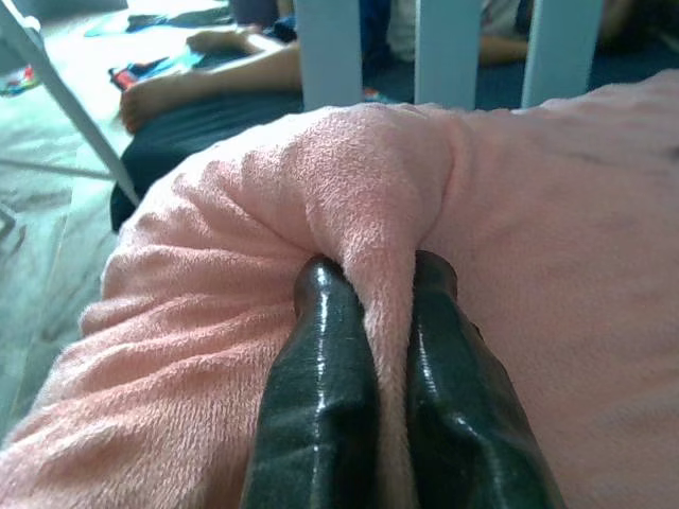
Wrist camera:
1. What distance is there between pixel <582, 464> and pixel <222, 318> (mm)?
79
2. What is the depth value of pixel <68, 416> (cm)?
7.8
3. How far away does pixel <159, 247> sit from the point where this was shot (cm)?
11.5
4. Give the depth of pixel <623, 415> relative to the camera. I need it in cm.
8.2
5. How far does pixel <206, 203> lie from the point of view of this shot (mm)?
116
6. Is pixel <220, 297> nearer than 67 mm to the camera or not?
no
